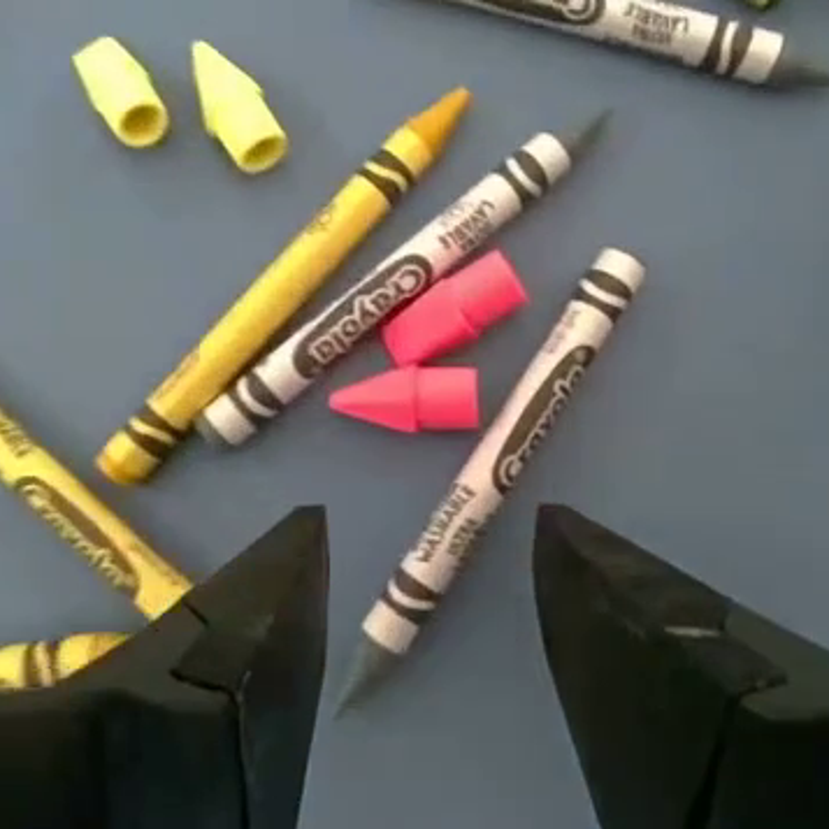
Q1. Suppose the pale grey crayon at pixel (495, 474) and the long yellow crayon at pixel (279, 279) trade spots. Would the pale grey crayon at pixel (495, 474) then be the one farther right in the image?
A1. No

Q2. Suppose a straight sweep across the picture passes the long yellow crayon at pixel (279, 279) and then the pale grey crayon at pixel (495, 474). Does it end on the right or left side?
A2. Right

